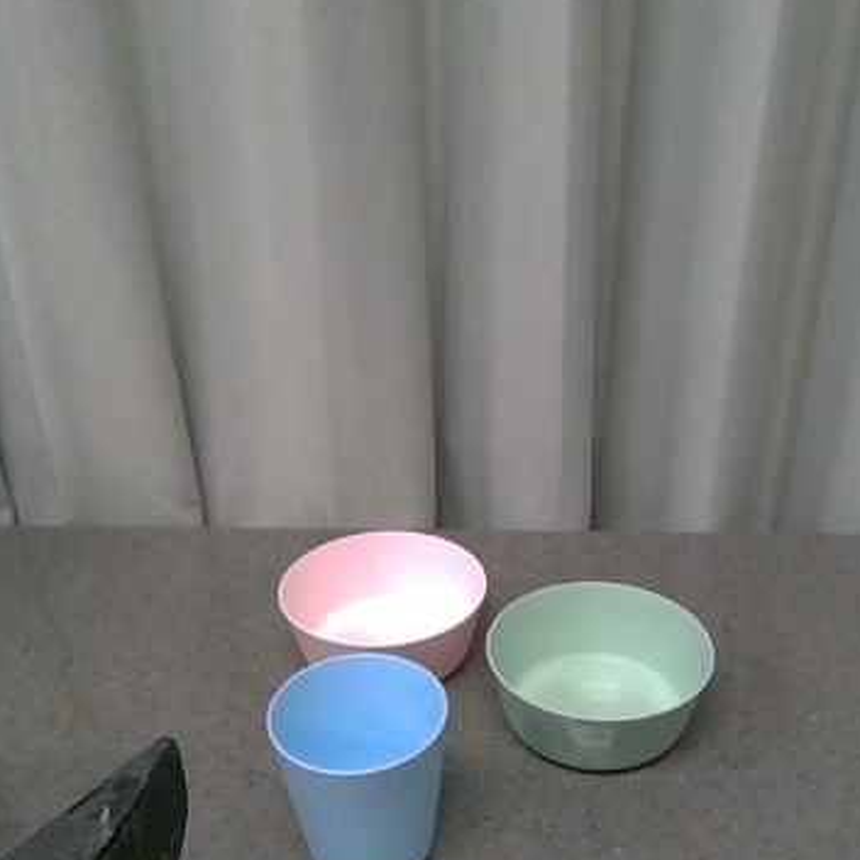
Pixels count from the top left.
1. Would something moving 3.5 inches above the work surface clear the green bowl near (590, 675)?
yep
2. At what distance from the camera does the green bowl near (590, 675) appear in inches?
21.9
